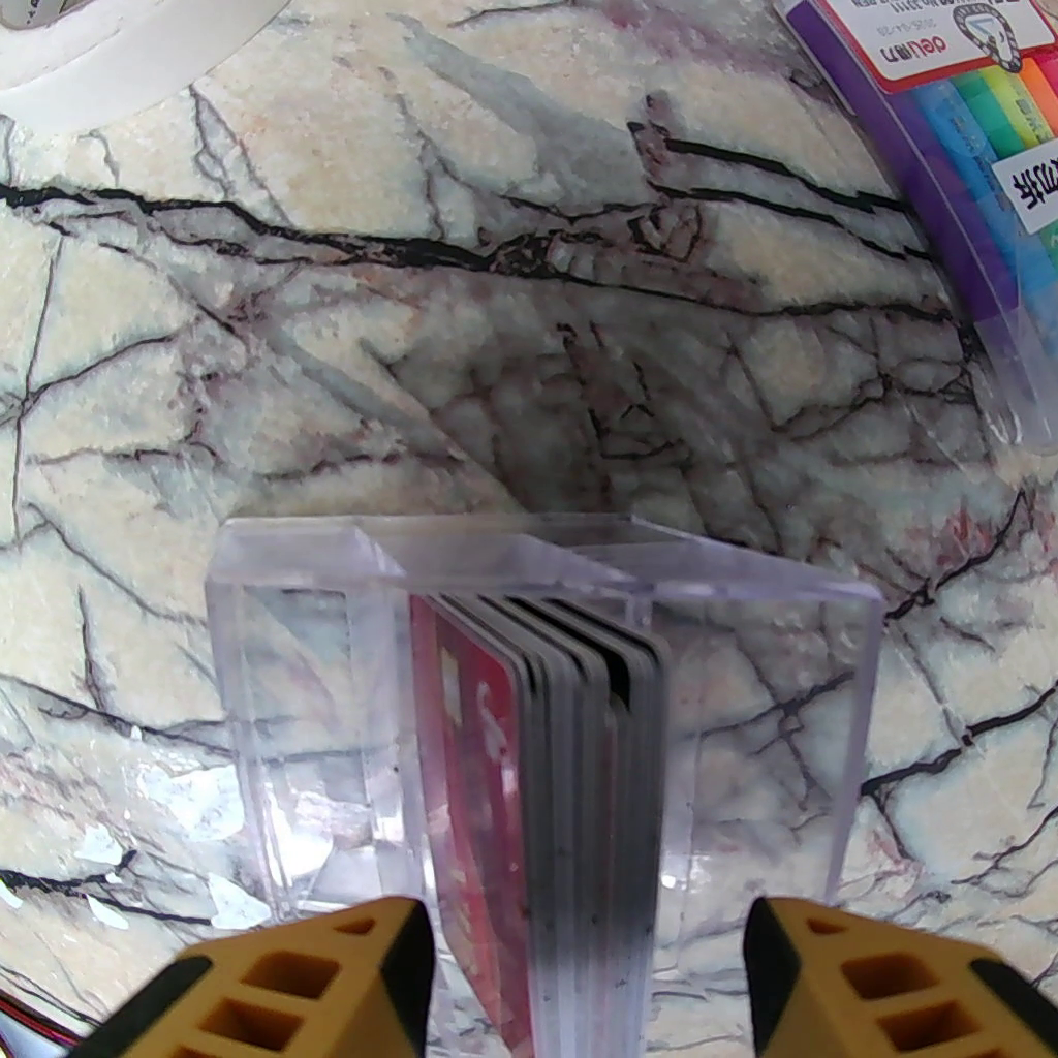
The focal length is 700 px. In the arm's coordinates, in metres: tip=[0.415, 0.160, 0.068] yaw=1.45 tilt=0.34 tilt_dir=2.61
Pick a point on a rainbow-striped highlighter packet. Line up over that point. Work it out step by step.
Rainbow-striped highlighter packet: pixel (966, 97)
Spot straight below the gripper: (612, 879)
Gap right in the image ≈ 0.102 m
Gap up in the image ≈ 0.150 m
Image right, in the arm's axes = (cos(yaw), sin(yaw)) = (cos(1.45), sin(1.45)) = (0.121, 0.993)
Image up, in the arm's axes = (-sin(yaw), cos(yaw)) = (-0.993, 0.121)
Move = gap right × image right + gap up × image up = 0.102 × (0.121, 0.993) + 0.150 × (-0.993, 0.121) = (-0.137, 0.119) m
Target = tip + move = (0.415, 0.160) + (-0.137, 0.119) = (0.278, 0.279) m
Distance to move = √((-0.137)² + 0.119²) = 0.181 m
Lined up before the move (within 0.02 m)? 0.181 ≥ 0.02, so no
